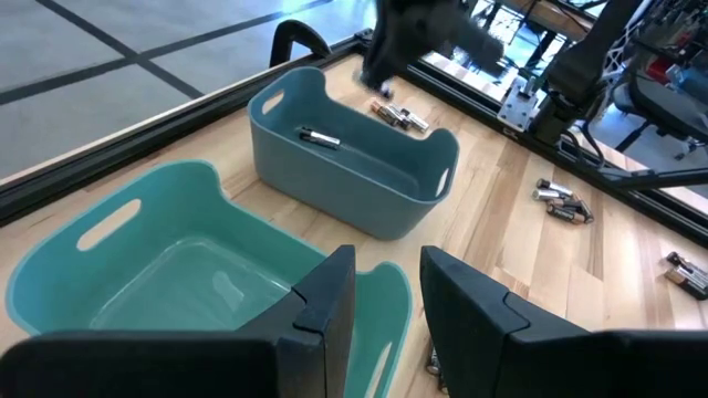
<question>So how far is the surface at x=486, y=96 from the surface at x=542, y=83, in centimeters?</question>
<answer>10.4 cm</answer>
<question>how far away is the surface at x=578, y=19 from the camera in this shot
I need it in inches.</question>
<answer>65.8 in</answer>
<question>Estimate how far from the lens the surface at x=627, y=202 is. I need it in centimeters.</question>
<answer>57.5 cm</answer>
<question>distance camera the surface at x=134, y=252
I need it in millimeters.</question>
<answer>267 mm</answer>
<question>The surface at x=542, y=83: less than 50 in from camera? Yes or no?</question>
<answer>Yes</answer>
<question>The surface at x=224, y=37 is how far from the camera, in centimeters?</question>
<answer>226.9 cm</answer>
